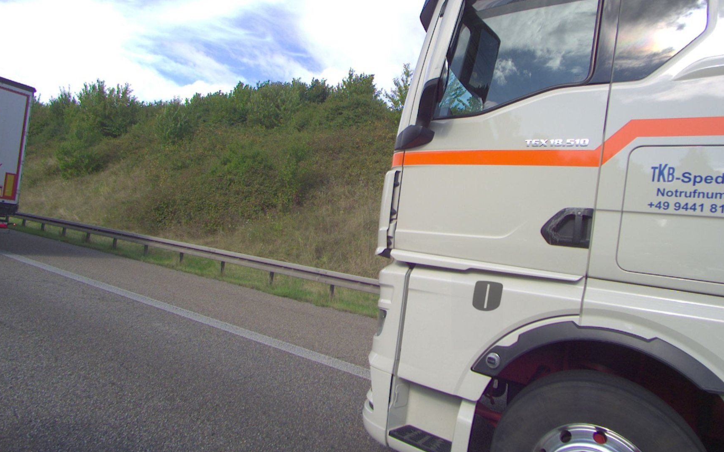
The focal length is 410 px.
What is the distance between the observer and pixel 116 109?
154 feet

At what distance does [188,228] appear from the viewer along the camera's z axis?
18.8 m

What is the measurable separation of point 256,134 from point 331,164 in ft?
46.3

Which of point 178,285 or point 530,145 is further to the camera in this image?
point 178,285

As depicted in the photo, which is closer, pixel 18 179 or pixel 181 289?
pixel 181 289

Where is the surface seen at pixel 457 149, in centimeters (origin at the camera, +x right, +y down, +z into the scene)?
(56, -43, 241)

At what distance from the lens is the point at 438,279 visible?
93.6 inches

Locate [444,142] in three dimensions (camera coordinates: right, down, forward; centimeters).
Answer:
(49, -47, 243)

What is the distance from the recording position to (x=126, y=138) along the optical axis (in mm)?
37993

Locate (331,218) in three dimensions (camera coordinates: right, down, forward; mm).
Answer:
(-1241, -283, 17002)

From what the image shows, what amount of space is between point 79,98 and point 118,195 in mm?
35479

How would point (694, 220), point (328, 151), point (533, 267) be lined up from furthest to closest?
point (328, 151) > point (533, 267) > point (694, 220)

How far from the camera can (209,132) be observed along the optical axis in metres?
34.6

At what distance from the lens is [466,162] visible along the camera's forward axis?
2378 mm

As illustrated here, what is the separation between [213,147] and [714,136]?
3165cm

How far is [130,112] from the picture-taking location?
47.1 m

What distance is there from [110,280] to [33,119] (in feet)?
15.8

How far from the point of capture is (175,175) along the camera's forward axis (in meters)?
27.7

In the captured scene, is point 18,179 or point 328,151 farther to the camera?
point 328,151

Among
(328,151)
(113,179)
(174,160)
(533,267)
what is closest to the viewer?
(533,267)

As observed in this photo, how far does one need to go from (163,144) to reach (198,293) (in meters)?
29.2

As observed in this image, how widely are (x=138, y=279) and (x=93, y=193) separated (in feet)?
76.0

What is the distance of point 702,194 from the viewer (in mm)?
1751
